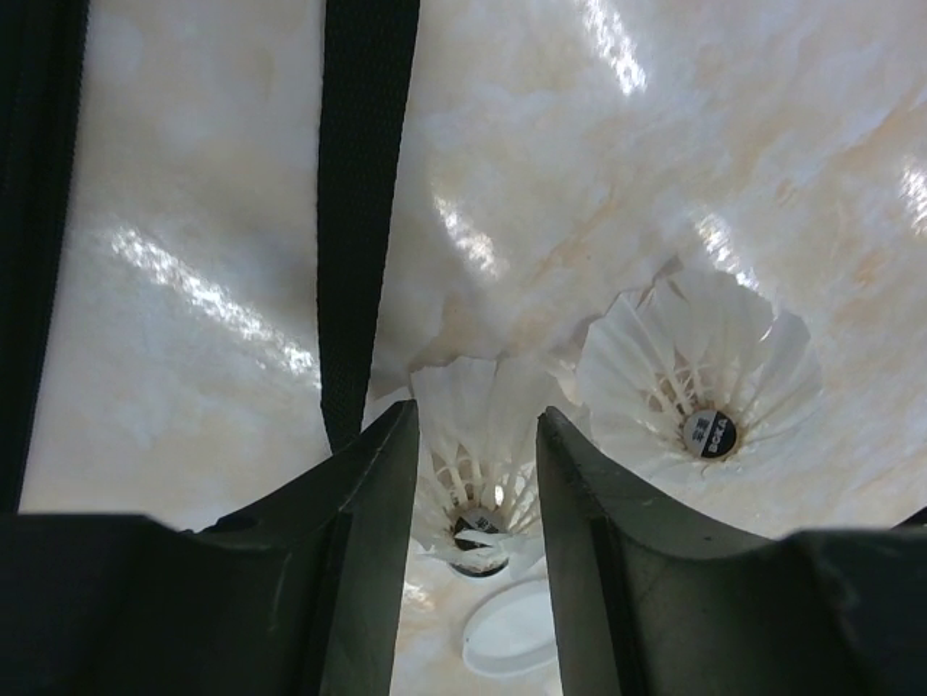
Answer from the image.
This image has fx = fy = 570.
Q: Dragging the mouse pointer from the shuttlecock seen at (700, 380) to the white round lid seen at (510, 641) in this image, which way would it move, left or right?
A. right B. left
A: B
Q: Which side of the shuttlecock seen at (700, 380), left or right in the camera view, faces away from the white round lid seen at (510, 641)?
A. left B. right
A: B
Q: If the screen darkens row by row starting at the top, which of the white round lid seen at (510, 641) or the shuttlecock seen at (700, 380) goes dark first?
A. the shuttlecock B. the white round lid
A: A
